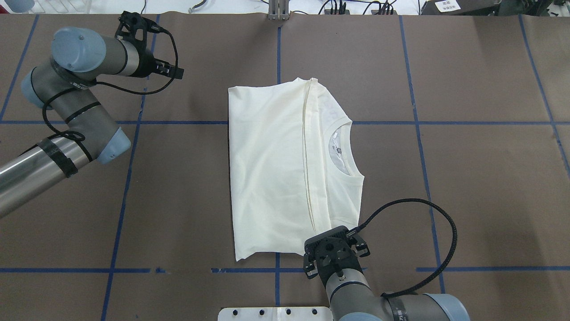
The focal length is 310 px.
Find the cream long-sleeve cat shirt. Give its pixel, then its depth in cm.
(296, 182), 82.6 cm
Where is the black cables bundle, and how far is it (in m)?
(384, 7), 1.125 m
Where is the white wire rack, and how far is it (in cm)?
(40, 6), 115.7 cm
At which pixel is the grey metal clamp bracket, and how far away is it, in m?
(278, 10), 0.990 m
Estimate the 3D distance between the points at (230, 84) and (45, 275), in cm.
67.5
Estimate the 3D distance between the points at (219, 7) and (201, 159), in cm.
66.8
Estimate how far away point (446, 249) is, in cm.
77.7
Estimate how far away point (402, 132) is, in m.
0.89
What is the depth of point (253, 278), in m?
0.75
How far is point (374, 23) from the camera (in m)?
1.03
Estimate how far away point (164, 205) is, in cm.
81.2
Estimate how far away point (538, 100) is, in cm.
93.3
